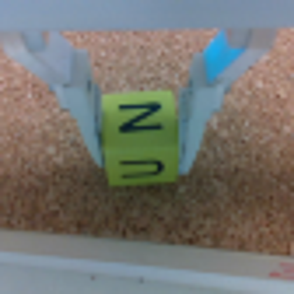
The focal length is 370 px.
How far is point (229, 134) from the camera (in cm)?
20.7
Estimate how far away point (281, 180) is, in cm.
19.2
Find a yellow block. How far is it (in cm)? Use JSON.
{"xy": [141, 131], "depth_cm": 17.4}
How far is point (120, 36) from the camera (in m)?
0.252
